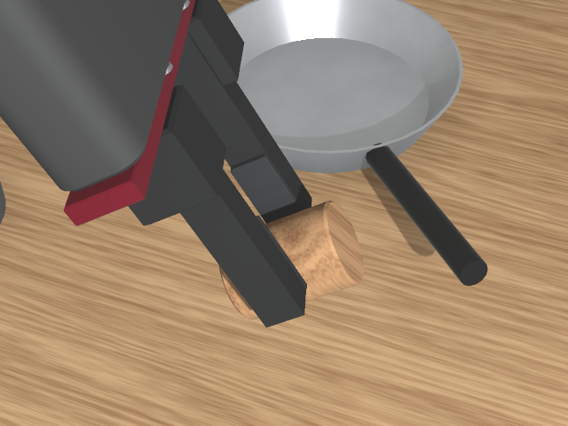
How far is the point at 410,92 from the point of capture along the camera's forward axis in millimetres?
985

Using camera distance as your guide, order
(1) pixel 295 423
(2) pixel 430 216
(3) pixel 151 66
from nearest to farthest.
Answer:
(3) pixel 151 66 → (1) pixel 295 423 → (2) pixel 430 216

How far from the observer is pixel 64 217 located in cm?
88.7

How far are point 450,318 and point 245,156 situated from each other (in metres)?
0.50

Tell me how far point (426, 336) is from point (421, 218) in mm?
88

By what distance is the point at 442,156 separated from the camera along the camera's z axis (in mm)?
929

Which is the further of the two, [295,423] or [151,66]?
[295,423]

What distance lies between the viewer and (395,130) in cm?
94.8

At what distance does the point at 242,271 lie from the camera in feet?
1.00

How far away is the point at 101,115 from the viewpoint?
23.5 cm

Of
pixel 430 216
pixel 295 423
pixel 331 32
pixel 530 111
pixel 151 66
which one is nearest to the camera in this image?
pixel 151 66

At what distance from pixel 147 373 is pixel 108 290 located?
0.09 m

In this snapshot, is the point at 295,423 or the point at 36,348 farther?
the point at 36,348

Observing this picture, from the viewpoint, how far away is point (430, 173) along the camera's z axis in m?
0.92

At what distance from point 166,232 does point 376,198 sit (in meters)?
0.18

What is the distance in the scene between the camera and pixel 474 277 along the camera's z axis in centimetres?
75.1

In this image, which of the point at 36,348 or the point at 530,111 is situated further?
the point at 530,111

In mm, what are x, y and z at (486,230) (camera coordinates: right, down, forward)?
(165, 14, 867)

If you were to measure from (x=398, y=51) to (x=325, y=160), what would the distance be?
0.19m

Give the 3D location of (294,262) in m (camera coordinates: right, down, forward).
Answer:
(0.003, 0.015, 0.325)

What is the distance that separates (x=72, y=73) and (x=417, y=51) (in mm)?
806

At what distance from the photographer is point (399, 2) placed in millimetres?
1016

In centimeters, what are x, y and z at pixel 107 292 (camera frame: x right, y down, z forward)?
(-13.7, 6.2, 82.9)
